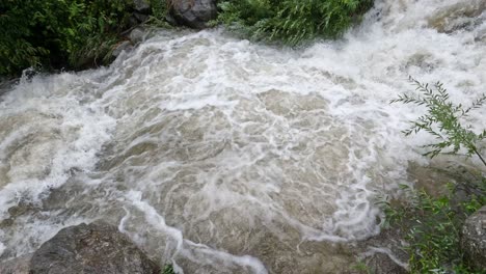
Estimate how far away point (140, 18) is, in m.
7.86
